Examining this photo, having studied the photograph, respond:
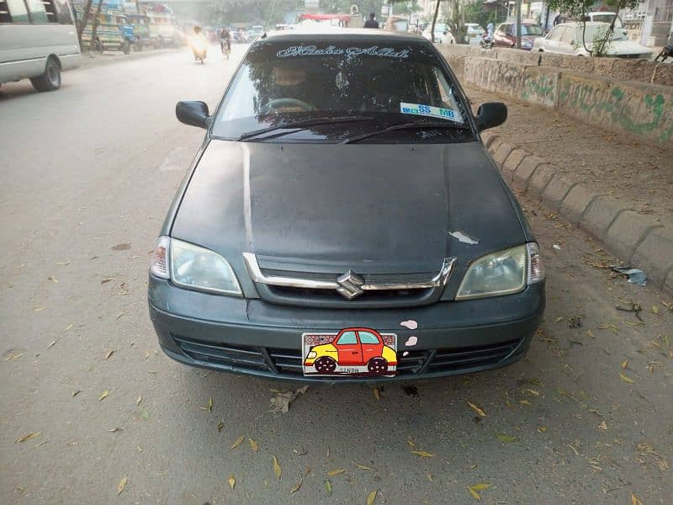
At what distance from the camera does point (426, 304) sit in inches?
76.3

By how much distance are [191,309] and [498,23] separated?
122 feet

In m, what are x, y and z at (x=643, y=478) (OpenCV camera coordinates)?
(1.18, 0.87, 1.93)

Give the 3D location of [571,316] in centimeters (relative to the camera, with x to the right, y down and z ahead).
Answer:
(143, 39, 303)

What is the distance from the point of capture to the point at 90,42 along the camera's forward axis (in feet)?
88.4

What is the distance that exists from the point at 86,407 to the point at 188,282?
830 millimetres

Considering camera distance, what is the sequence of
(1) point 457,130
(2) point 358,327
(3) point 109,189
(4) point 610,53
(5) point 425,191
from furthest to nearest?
1. (4) point 610,53
2. (3) point 109,189
3. (1) point 457,130
4. (5) point 425,191
5. (2) point 358,327

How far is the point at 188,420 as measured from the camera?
2229 mm

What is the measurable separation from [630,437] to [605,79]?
18.3 ft

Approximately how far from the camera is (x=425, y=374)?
2.03m

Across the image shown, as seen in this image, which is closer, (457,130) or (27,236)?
(457,130)

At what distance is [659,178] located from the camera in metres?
4.72

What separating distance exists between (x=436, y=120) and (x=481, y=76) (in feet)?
28.9

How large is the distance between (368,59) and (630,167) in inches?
132

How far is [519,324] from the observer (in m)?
2.02

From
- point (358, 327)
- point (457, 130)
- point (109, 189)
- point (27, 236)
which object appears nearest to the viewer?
point (358, 327)

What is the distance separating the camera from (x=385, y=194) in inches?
90.7

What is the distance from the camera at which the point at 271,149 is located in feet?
8.79

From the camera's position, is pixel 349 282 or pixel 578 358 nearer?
pixel 349 282

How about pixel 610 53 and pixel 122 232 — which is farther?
pixel 610 53

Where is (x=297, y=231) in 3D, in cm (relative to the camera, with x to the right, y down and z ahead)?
(-16, -9, 205)

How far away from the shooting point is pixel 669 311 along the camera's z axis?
122 inches

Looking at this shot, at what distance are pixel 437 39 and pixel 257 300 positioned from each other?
28996 mm
